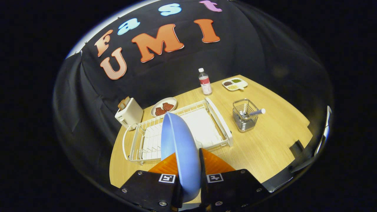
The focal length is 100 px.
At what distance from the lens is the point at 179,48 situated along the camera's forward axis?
0.559 meters

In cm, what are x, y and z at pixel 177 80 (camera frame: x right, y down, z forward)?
(-10.4, -26.9, 73.2)

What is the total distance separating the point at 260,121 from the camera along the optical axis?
330 mm

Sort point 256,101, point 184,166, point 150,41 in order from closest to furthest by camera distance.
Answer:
point 184,166 < point 256,101 < point 150,41

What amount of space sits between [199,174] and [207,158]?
0.101 feet

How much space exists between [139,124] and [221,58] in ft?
2.565

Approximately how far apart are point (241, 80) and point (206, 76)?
28.8cm

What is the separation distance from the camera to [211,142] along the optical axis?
0.339 metres

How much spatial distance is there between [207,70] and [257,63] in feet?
1.700

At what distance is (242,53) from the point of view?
601mm

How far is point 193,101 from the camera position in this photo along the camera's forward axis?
60.4 cm

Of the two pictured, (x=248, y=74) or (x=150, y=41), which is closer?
(x=150, y=41)

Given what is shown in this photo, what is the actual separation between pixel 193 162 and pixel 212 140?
28.6 cm

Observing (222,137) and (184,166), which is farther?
(222,137)

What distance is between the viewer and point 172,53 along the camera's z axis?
579 millimetres

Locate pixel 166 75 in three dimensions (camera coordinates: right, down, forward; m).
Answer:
(-0.193, -0.307, 0.691)

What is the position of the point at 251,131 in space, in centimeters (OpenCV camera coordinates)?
(23.3, 9.3, 31.2)

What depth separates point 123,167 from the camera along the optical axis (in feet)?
1.057

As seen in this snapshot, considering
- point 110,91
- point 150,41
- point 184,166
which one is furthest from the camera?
point 110,91

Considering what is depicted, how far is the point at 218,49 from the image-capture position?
586mm

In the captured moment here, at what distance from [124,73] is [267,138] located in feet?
3.341

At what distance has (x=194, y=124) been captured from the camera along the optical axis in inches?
17.24

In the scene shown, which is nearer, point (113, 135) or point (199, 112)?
point (199, 112)
